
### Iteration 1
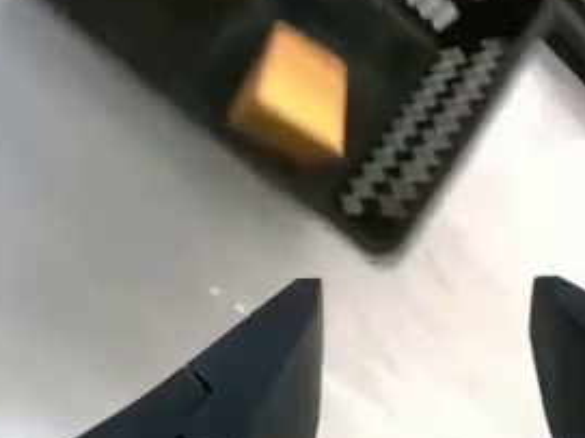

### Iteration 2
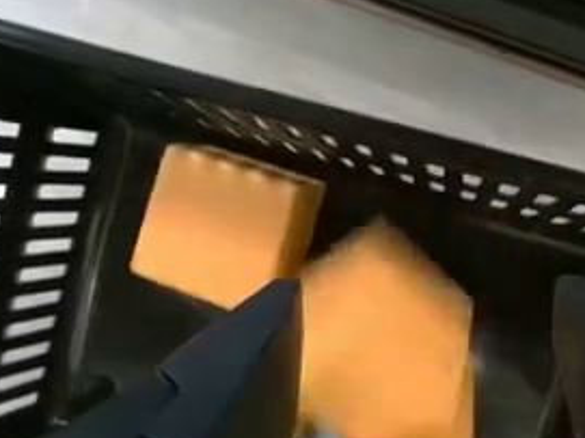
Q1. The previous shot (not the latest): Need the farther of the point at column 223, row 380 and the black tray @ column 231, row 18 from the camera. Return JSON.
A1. {"value": "black tray @ column 231, row 18"}

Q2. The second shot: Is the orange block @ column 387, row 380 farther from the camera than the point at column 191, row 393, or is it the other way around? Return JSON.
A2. {"value": "orange block @ column 387, row 380"}

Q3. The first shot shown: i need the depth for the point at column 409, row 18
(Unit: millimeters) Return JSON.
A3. {"value_mm": 259}

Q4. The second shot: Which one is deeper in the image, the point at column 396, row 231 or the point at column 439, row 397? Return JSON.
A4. {"value": "point at column 396, row 231"}

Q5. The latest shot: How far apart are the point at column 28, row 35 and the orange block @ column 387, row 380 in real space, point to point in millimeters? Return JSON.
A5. {"value_mm": 92}

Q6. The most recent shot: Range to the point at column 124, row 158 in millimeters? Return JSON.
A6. {"value_mm": 180}

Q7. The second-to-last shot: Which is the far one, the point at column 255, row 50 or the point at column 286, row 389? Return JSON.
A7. {"value": "point at column 255, row 50"}

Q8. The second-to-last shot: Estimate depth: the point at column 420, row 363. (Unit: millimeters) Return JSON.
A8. {"value_mm": 256}

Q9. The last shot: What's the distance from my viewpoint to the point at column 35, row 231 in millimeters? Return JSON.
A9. {"value_mm": 162}

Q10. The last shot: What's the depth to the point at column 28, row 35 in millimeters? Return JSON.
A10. {"value_mm": 128}

